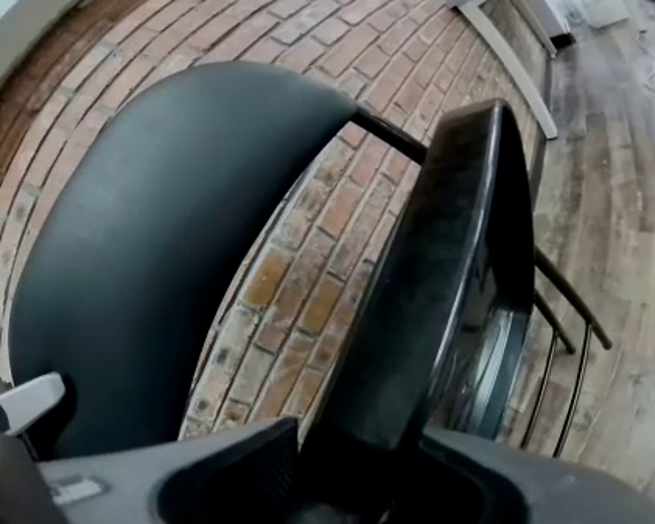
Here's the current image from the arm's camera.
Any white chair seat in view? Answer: no
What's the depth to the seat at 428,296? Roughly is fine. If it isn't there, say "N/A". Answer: The depth of the seat at 428,296 is 9 centimeters.
